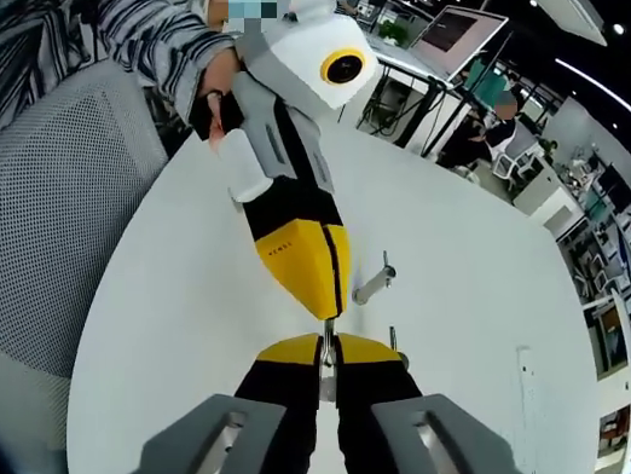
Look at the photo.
Query: Distance between the point at (96, 227) and the point at (445, 61) please
Answer in millimetres.
Result: 736 millimetres or so.
Query: Depth of the point at (416, 379) from the viewer, in millimetres?
Result: It's roughly 232 millimetres from the lens.
Query: Find the depth of the point at (445, 61). Answer in millimetres.
Result: The point at (445, 61) sits about 452 millimetres away.
Query: What's the 3D distance the point at (376, 160) to the point at (416, 379), in millimetres?
Result: Straight line: 374 millimetres.
Query: If I'm looking through this camera, how far away is the point at (499, 143), in millimetres?
Result: Close to 1742 millimetres.
Query: What's the camera's distance to the point at (96, 227), in millimetres?
Result: The camera is 201 millimetres from the point at (96, 227).
Query: Which one's further back, the point at (376, 160) or the point at (405, 279)?
Result: I'd go with the point at (376, 160).
Query: How far is the point at (499, 143) from the point at (405, 279), in millimetres?
Result: It comes to 2276 millimetres.
